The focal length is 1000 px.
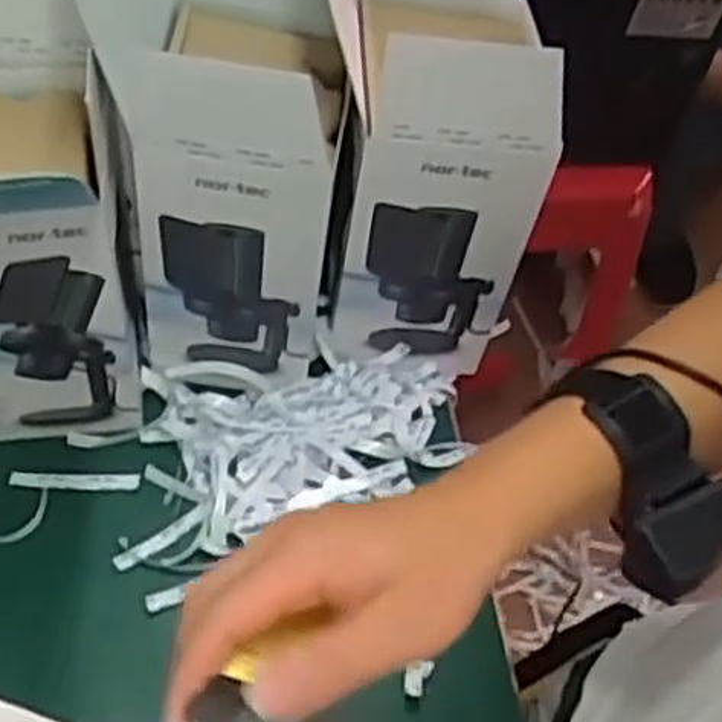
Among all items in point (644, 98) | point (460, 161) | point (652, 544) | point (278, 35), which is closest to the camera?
point (652, 544)

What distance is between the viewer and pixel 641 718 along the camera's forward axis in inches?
17.51

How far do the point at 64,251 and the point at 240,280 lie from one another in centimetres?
12.4

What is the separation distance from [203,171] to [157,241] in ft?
0.239

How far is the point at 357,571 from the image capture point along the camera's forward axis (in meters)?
0.374

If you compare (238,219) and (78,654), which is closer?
(238,219)

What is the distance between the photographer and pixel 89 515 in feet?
2.246

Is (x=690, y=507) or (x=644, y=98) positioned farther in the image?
(x=644, y=98)

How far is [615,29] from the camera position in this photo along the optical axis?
3.654 feet

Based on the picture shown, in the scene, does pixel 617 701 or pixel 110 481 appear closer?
pixel 617 701

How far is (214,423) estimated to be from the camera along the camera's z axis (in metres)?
0.705

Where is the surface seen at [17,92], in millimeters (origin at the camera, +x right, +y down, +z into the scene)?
(-205, -160, 582)

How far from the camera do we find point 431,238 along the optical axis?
2.113 feet

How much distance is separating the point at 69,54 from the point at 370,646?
15.92 inches

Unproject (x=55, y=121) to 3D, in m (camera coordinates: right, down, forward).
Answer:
(-0.175, -0.138, 0.563)

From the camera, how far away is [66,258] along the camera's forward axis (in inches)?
21.78

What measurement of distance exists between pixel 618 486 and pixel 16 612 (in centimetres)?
46.6

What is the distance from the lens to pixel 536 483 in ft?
1.334

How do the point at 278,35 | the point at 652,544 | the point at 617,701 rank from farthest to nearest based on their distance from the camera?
the point at 278,35 → the point at 617,701 → the point at 652,544

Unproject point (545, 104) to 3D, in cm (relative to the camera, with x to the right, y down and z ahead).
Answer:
(9.9, -13.9, 54.3)

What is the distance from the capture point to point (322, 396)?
72.5cm

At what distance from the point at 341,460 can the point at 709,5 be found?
2.332 ft

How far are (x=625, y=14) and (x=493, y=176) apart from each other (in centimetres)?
60.3
